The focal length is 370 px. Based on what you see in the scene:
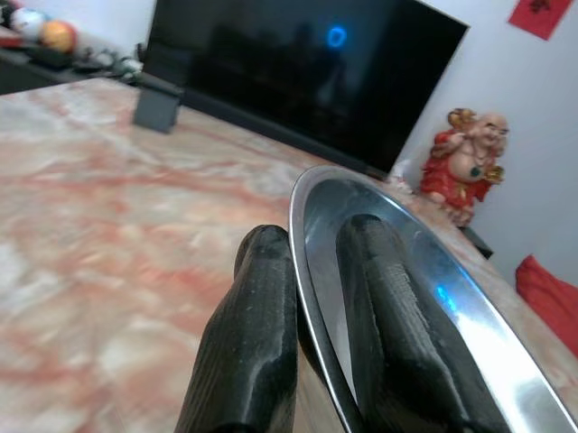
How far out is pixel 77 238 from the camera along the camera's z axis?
0.324 metres

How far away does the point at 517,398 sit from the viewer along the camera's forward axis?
0.598ft

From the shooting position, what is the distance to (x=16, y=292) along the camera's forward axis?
25.6 centimetres

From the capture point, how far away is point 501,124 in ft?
4.389

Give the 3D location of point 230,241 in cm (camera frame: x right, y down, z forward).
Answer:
(-7.0, 3.0, 41.6)

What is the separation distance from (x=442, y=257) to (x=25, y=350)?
0.848 ft

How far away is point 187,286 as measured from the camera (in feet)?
1.064

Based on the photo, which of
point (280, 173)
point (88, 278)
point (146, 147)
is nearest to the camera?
point (88, 278)

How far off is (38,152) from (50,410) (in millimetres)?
336

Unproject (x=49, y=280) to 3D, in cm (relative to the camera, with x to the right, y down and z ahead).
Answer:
(-18.4, 5.0, 27.5)

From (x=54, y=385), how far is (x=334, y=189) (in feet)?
0.656

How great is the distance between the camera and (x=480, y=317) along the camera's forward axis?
8.01 inches

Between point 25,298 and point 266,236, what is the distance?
0.820 ft

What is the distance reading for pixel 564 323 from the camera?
0.880m

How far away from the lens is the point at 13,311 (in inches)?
9.55

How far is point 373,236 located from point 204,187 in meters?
0.451

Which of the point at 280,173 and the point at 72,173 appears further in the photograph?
the point at 280,173

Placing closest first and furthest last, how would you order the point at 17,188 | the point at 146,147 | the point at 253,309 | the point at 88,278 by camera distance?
the point at 253,309, the point at 88,278, the point at 17,188, the point at 146,147

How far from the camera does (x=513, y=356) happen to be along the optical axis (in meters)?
0.193

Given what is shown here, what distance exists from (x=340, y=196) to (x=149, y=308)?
20.1 cm

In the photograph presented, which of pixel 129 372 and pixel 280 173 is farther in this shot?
pixel 280 173

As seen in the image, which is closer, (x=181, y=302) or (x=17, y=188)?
(x=181, y=302)

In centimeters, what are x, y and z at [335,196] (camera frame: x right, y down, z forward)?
(1.9, -0.8, 15.9)
